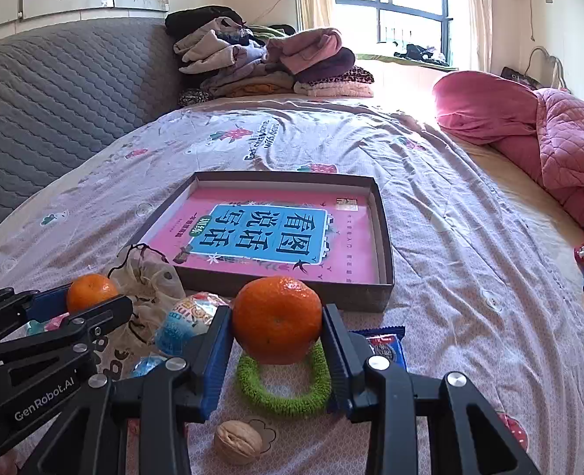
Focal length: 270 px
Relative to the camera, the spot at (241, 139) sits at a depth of 623 mm.
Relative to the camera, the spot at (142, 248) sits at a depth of 244 mm.
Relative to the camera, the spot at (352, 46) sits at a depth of 2422 mm.
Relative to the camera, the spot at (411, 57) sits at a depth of 2252 mm.
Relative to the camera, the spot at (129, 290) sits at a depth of 220 mm.
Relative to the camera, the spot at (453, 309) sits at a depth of 233 mm.
